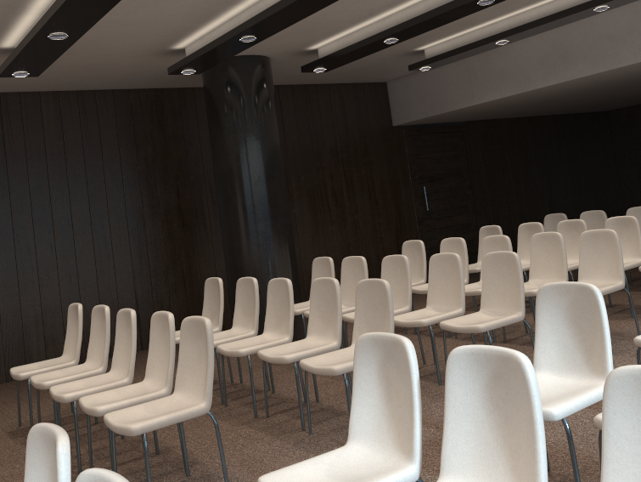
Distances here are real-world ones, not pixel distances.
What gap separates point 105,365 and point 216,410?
2.96 feet

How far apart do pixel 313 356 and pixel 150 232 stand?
16.0ft

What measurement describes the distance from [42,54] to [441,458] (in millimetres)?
4806

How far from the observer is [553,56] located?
8656 mm

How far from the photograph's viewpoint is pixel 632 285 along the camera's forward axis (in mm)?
8739

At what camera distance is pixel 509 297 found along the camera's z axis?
5.47m

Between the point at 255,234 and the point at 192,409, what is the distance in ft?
13.7

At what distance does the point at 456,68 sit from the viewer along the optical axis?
32.9 feet

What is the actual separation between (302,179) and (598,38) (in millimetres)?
4340

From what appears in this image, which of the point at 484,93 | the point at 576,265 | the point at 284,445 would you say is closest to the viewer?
the point at 284,445

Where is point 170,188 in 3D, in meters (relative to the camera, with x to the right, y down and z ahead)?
(-1.88, -0.67, 9.36)

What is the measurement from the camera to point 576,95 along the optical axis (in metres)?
10.4

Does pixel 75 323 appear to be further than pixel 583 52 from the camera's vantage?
No

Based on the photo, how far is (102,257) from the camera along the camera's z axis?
8.89 metres

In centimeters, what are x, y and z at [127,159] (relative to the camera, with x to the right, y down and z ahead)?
(-235, -100, 907)

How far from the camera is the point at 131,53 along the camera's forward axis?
7.26 meters

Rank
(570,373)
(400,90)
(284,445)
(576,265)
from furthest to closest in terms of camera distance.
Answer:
(400,90) → (576,265) → (284,445) → (570,373)

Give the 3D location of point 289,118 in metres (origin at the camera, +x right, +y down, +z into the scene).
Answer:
(-0.43, -1.71, 10.34)

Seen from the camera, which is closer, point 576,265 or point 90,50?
point 90,50

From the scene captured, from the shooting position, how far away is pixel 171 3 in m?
5.73

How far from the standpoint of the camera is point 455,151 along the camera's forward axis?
12.1 meters

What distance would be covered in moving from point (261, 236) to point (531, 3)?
372 cm
